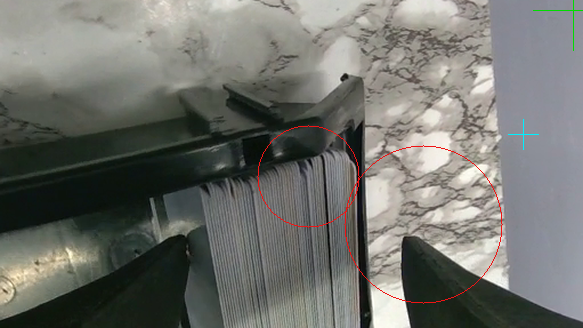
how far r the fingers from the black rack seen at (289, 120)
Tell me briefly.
The gap is 0.05 metres.

